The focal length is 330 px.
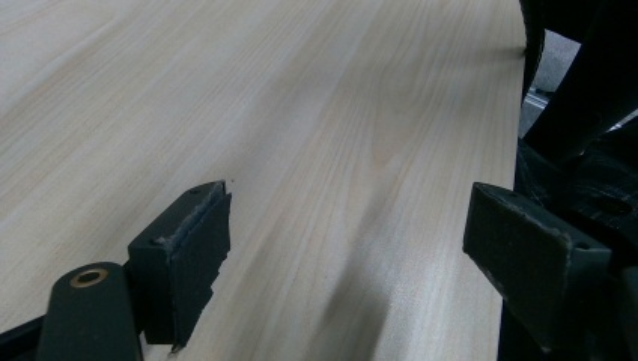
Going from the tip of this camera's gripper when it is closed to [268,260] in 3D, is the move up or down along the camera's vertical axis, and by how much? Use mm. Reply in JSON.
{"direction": "down", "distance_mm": 24}

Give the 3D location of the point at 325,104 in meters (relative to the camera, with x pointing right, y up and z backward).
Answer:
(0.004, 0.040, -0.172)

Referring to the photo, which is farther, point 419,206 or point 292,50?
point 292,50

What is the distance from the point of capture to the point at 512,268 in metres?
0.078

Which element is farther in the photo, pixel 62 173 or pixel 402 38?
pixel 402 38

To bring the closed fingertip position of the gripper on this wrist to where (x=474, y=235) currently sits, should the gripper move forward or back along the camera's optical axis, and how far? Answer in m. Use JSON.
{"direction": "back", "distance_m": 0.021}

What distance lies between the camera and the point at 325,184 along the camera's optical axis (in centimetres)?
15.0

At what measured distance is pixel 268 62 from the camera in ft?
0.588

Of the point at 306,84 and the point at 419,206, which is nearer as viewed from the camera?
the point at 419,206

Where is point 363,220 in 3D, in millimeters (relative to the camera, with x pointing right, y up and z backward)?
(20, -17, -145)

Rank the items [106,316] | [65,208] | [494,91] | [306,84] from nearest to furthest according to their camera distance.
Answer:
[106,316] → [65,208] → [306,84] → [494,91]

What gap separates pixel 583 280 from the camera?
0.063 m

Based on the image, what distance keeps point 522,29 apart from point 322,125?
0.620 ft

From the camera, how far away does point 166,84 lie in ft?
0.525

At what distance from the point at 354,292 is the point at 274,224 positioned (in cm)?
4.2

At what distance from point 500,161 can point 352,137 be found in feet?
0.270

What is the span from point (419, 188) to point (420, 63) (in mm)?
89

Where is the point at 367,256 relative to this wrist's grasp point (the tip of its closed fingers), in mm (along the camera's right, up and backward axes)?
(11, -24, -23)

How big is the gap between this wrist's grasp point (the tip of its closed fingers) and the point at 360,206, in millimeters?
35

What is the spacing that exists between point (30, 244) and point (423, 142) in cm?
17.4

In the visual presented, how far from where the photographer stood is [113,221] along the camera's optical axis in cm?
12.5

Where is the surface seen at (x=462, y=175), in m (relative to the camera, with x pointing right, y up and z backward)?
(0.073, 0.003, -0.166)

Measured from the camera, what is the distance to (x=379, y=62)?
19.5cm

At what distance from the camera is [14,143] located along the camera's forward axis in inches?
5.22

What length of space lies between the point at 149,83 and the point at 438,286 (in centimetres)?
16.3

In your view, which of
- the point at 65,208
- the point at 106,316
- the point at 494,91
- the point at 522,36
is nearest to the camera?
the point at 106,316

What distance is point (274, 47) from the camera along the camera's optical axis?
185mm
